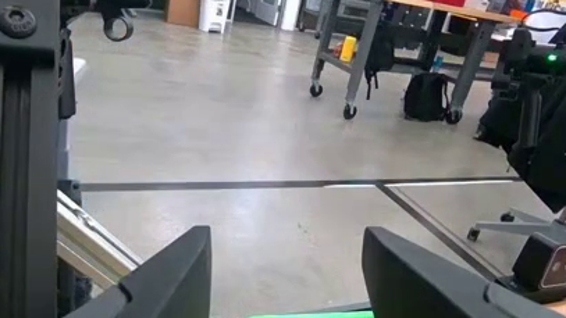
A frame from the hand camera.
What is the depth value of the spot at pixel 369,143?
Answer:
about 10.7 ft
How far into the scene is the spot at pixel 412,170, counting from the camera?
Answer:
about 9.7 ft
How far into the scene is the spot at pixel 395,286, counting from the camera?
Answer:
about 0.3 ft
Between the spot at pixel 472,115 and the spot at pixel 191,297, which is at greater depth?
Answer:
the spot at pixel 472,115
